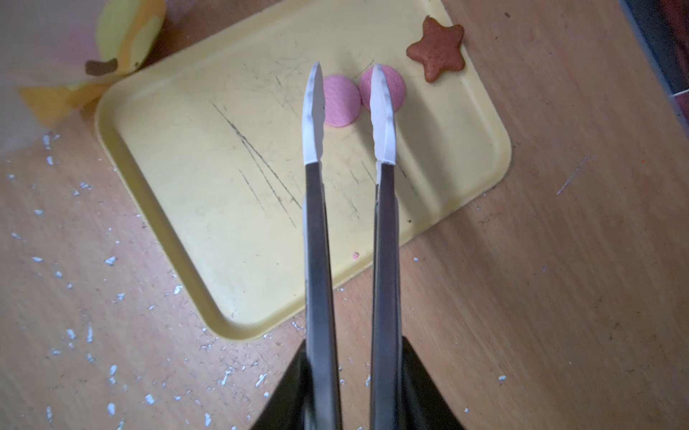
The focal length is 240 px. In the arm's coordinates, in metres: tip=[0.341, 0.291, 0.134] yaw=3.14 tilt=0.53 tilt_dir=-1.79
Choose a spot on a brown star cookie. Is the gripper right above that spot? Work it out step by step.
Brown star cookie: at (436, 48)
Going straight down, the gripper lands at: (350, 350)
Gap right in the picture ≈ 0.090 m
Gap up in the picture ≈ 0.194 m
Picture right, in the arm's axes = (cos(yaw), sin(yaw)) = (cos(3.14), sin(3.14)) = (-1.000, 0.002)
Picture up, in the arm's axes = (-sin(yaw), cos(yaw)) = (-0.002, -1.000)
Move = gap right × picture right + gap up × picture up = 0.090 × (-1.000, 0.002) + 0.194 × (-0.002, -1.000) = (-0.090, -0.194) m
Goal = tip + move = (0.341, 0.291) + (-0.090, -0.194) = (0.251, 0.097) m
Distance to move = √((-0.090)² + (-0.194)²) = 0.214 m
Lined up (within 0.02 m)? 0.214 ≥ 0.02, so no
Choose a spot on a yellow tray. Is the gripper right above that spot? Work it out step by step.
Yellow tray: at (224, 224)
Going straight down, the gripper lands at: (350, 350)
Gap right in the picture ≈ -0.093 m
Gap up in the picture ≈ 0.047 m
Picture right, in the arm's axes = (cos(yaw), sin(yaw)) = (cos(3.14), sin(3.14)) = (-1.000, 0.002)
Picture up, in the arm's axes = (-sin(yaw), cos(yaw)) = (-0.002, -1.000)
Move = gap right × picture right + gap up × picture up = -0.093 × (-1.000, 0.002) + 0.047 × (-0.002, -1.000) = (0.093, -0.047) m
Goal = tip + move = (0.341, 0.291) + (0.093, -0.047) = (0.434, 0.244) m
Distance to move = √(0.093² + (-0.047)²) = 0.104 m
Lined up (within 0.02 m)? 0.104 ≥ 0.02, so no
